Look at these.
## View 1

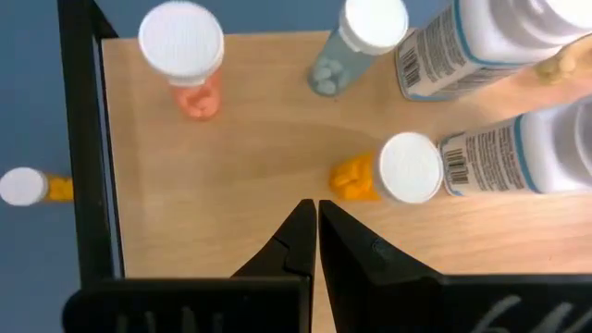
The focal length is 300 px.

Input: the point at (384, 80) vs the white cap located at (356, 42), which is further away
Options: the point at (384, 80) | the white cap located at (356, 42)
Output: the point at (384, 80)
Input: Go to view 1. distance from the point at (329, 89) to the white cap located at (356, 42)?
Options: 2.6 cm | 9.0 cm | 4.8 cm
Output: 4.8 cm
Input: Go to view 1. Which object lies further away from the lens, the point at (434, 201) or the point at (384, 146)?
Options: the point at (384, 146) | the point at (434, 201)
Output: the point at (434, 201)
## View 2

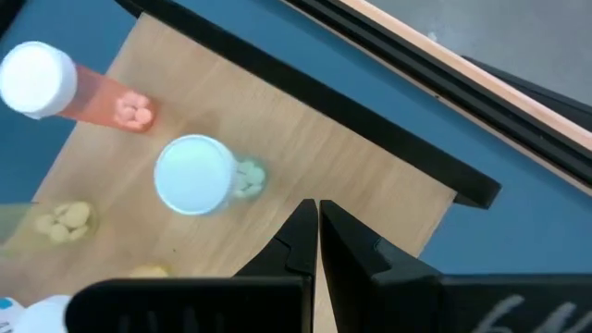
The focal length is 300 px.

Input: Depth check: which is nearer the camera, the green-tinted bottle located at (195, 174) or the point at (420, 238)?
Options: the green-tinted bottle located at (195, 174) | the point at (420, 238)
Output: the green-tinted bottle located at (195, 174)
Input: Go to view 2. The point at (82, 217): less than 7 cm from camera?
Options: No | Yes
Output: No
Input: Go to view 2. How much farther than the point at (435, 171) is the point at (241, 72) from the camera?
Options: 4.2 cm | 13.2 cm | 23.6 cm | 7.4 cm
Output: 4.2 cm
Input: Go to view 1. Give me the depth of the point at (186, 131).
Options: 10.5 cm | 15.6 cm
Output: 15.6 cm
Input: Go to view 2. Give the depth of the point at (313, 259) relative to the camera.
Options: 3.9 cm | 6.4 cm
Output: 6.4 cm
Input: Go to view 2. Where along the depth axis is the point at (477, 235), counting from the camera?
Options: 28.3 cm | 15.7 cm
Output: 28.3 cm
